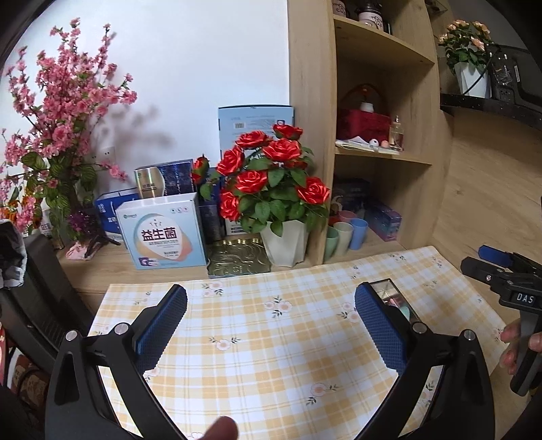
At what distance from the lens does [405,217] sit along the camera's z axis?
0.71 m

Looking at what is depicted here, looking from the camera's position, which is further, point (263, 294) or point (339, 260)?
point (339, 260)

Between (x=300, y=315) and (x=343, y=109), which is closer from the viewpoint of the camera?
(x=300, y=315)

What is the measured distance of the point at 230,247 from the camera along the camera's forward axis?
764mm

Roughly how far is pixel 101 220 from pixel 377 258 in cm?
112.9

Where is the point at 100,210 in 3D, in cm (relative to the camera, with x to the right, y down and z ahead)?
(-73.7, -6.6, 68.7)

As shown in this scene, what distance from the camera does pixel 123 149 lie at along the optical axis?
68.7 cm

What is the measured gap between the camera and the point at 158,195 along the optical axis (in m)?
0.64

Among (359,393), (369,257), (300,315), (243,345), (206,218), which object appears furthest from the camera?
(206,218)

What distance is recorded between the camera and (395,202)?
0.77 metres

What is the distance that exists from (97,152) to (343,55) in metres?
1.10

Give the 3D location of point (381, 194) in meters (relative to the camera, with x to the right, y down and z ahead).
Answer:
(0.514, -0.139, 0.850)

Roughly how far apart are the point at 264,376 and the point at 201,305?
24.7 centimetres

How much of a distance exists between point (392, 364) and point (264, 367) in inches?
14.11

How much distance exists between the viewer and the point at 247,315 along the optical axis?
18.05 inches

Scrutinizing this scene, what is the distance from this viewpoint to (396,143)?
581 millimetres

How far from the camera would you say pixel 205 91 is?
25.82 inches

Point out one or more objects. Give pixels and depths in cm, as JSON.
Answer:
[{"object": "white box", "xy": [163, 234], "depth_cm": 58.6}]
